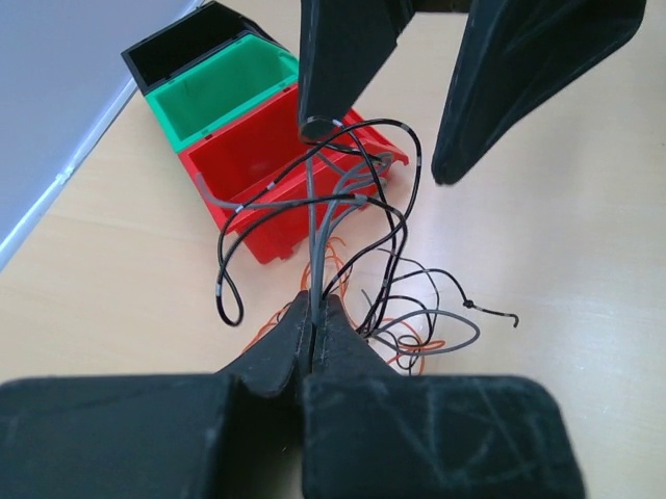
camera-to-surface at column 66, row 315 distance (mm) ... 419
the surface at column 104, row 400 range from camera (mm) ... 33
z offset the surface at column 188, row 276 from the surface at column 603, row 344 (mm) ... 115
